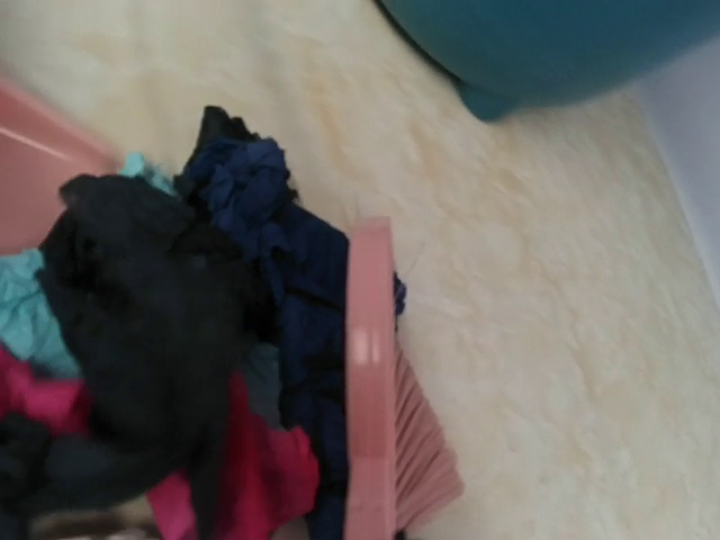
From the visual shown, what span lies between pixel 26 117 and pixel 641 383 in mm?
343

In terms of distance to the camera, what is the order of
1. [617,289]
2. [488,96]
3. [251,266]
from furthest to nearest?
1. [617,289]
2. [488,96]
3. [251,266]

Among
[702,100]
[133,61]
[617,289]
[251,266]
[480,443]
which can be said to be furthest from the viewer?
[702,100]

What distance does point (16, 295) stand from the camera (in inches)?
5.73

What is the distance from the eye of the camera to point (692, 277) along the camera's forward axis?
1.326 feet

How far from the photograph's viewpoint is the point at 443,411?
236mm

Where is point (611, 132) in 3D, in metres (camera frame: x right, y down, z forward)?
(0.190, -0.102, 0.397)

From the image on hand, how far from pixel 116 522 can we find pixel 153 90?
0.152m

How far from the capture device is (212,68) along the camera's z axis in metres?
0.224

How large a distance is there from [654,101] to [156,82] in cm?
43.0

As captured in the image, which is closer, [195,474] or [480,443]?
[195,474]

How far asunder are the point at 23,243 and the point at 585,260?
0.290 metres

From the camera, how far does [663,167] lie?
432mm

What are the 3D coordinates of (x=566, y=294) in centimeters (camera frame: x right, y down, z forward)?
(11.7, 1.3, 30.6)

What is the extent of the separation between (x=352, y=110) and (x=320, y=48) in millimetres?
35

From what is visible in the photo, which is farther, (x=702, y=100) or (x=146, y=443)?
(x=702, y=100)

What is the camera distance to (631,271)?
0.354 metres

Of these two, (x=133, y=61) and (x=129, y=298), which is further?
(x=133, y=61)

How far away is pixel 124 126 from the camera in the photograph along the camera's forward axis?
196 millimetres

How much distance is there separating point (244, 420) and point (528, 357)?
0.549 feet

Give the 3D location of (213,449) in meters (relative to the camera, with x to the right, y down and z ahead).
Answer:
(-0.036, 0.045, 0.140)

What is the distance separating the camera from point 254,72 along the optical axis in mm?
235

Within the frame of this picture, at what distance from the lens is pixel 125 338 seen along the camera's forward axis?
14.4 centimetres
